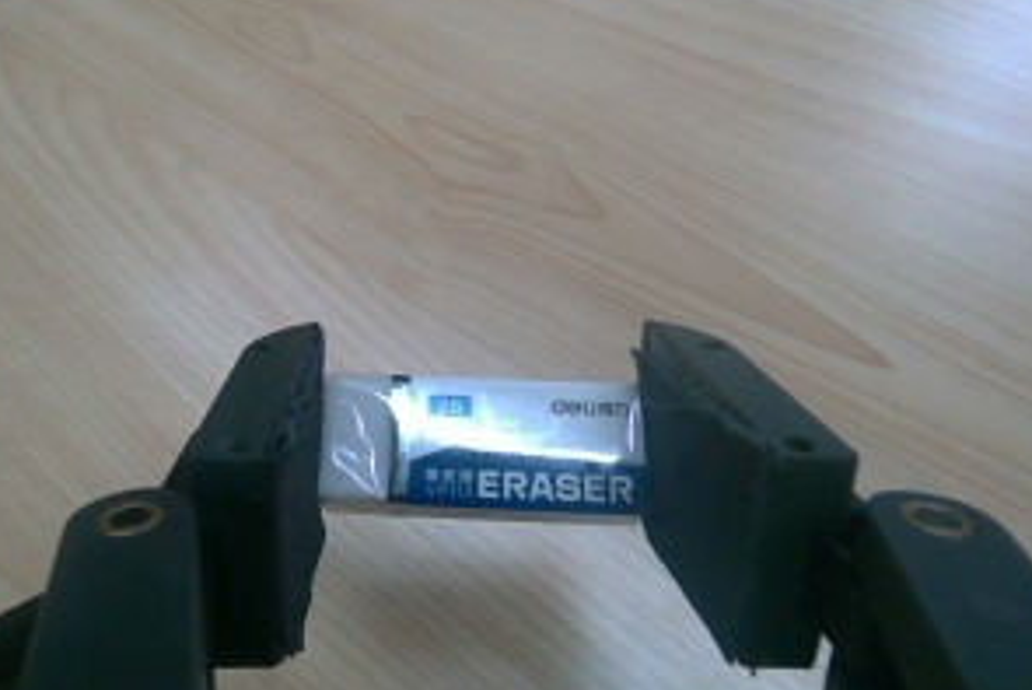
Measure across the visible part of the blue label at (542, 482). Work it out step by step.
Actual size ≈ 2.7 cm
Endpoints: (412, 475), (649, 488)
Apparent size = √((649 − 412)² + (488 − 475)²) = 237 px
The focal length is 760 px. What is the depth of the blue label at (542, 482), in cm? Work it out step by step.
Depth = focal length × actual size ÷ apparent size = 760 × 2.7 ÷ 237 = 8.7 cm
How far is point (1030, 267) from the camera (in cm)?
17.8
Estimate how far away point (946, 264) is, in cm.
18.0
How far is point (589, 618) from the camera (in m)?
0.146
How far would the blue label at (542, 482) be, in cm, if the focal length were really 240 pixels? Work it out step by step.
Depth = focal length × actual size ÷ apparent size = 240 × 2.7 ÷ 237 = 2.7 cm
